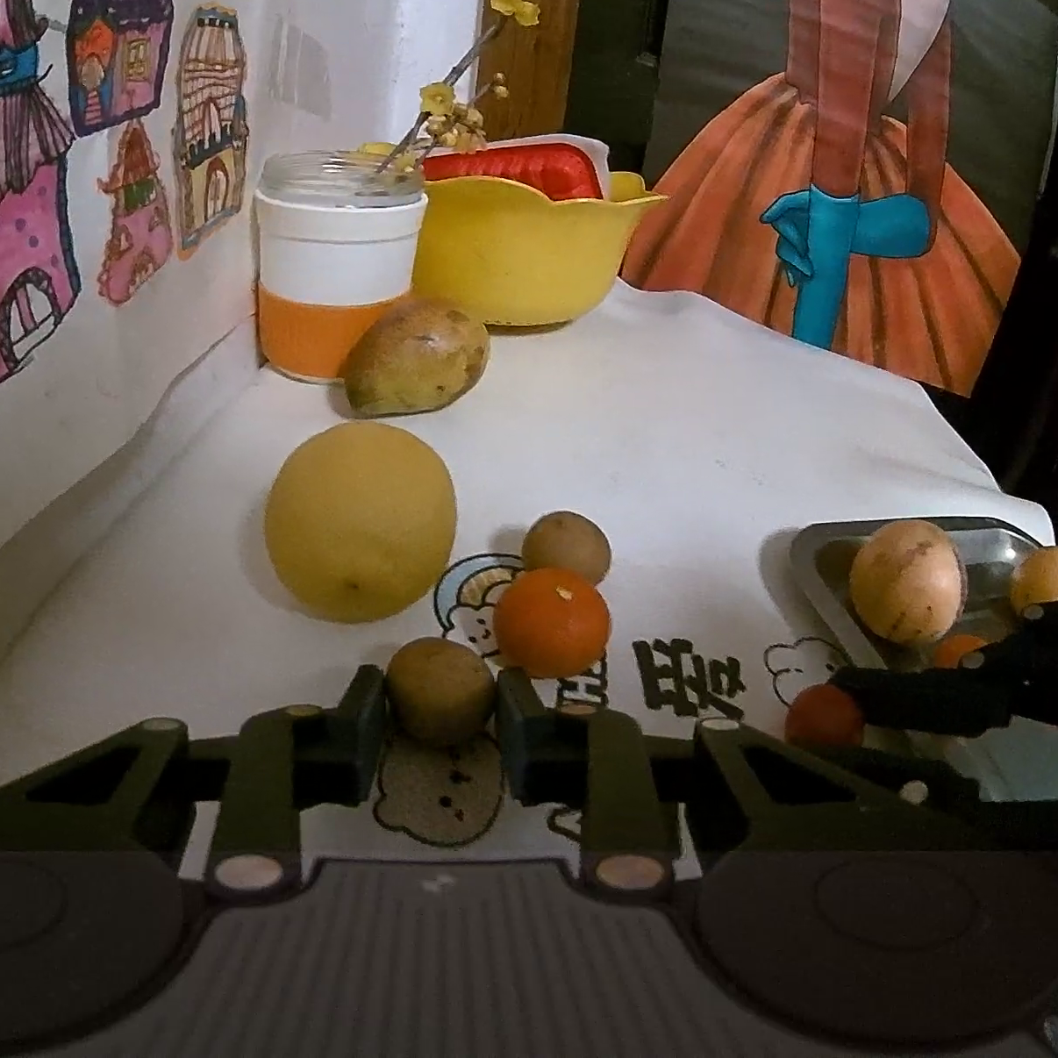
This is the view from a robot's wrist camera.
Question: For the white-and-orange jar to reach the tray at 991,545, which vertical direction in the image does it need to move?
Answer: Down.

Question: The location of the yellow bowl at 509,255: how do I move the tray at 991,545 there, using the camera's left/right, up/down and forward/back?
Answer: 24.9 cm left, 15.9 cm up, 8.7 cm forward.

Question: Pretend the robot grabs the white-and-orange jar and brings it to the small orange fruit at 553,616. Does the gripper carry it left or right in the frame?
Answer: Right.

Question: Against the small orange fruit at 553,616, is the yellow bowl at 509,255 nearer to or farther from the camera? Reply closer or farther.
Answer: Farther.

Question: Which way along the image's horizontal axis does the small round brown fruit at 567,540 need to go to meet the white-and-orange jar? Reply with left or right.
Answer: Left.

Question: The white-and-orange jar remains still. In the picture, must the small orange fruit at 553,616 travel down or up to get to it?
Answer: Up.

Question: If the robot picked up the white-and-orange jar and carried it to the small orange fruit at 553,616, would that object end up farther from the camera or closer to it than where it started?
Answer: Closer.

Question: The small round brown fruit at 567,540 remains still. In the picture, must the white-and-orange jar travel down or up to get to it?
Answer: Down.

